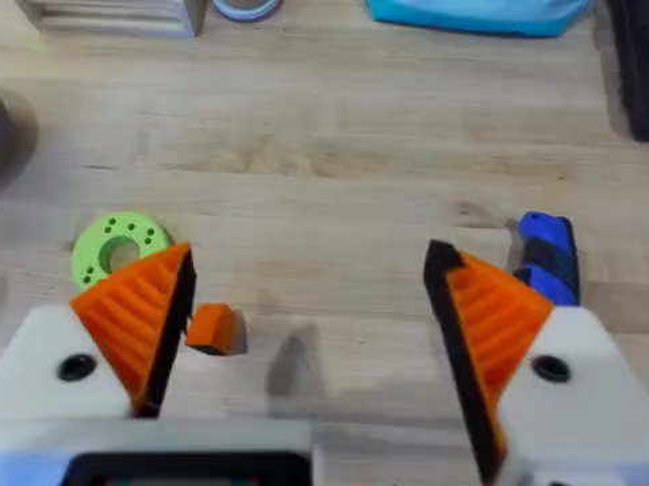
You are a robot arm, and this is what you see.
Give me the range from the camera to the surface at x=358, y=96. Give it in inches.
20.3 in
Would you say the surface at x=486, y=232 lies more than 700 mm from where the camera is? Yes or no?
no
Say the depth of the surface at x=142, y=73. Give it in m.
0.520 m
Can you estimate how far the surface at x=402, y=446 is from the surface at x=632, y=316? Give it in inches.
9.2 in
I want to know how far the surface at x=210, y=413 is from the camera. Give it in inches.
16.5 in
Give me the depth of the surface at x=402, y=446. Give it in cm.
41.4 cm
